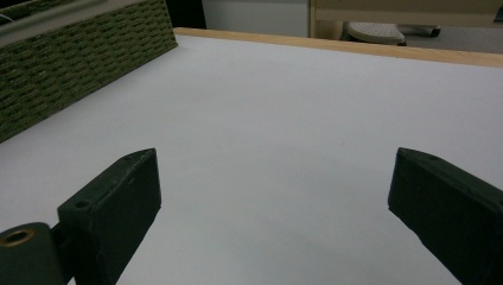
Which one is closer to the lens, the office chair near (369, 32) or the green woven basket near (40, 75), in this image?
the green woven basket
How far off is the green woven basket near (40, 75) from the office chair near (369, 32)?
about 1786 mm
